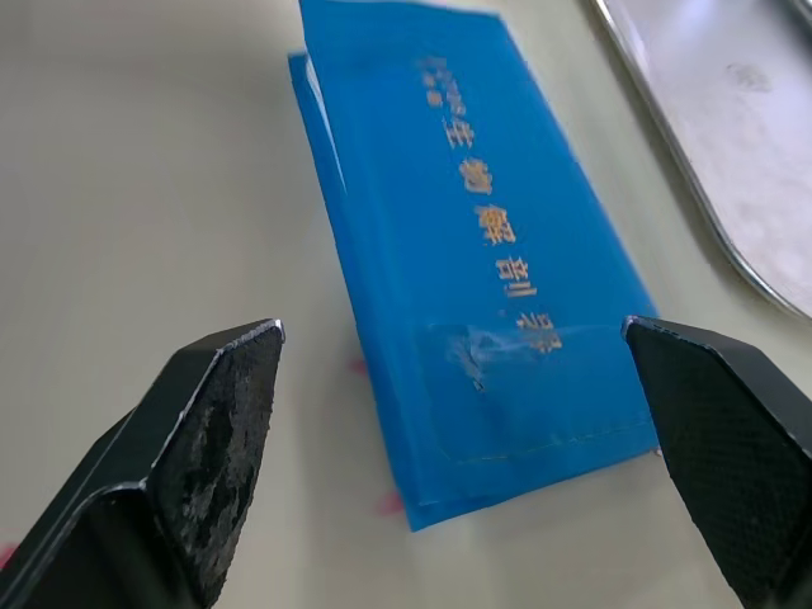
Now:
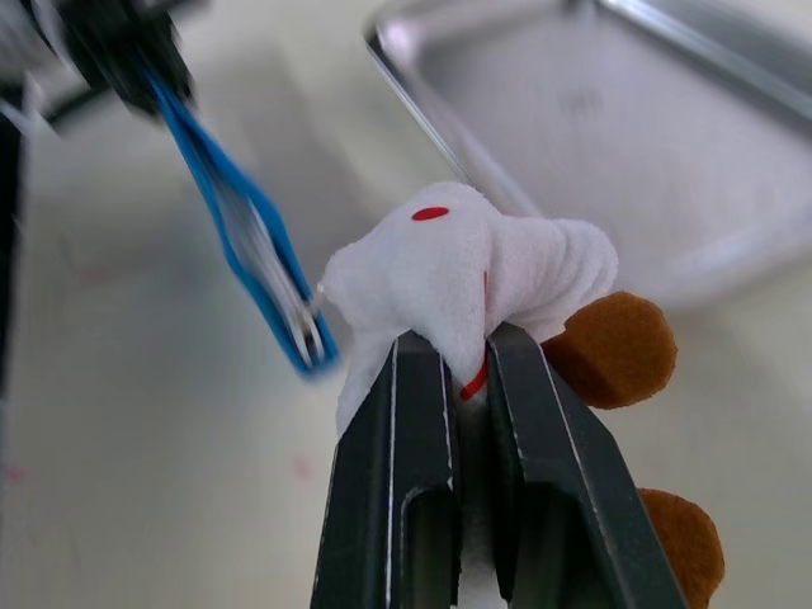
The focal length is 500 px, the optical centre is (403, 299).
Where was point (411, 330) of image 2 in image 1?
moved
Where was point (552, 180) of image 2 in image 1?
[707, 178]
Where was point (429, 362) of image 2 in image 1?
on the gripper
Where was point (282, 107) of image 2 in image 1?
out of view
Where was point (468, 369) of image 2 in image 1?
moved
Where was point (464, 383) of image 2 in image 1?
moved
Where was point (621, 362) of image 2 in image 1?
moved
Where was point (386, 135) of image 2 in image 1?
[525, 40]
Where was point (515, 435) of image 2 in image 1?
on the gripper
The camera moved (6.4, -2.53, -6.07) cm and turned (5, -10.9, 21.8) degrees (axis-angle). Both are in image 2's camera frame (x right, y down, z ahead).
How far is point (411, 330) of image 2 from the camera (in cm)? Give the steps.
Match in image 1: it moved, so can't triangulate
Depth by eye ≈ 8.3 cm
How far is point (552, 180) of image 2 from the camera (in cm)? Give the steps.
Match in image 1: (707, 178)
Lens distortion: small
Without the rotation = (707, 178) rotated by (-5, 10.9, -21.8) degrees = (772, 76)
Shift in x = 772 − 552 = 220 px
Pixels from centre = 772 − 403 = 369 px
Depth = (focal length × move right − pixels from centre × move ahead) ÷ shift = (500 × 6.4 − 369 × (-6.07)) ÷ 220 = (3200 − (-2239.83)) ÷ 220 = 5439.83 ÷ 220 = 24.7 cm
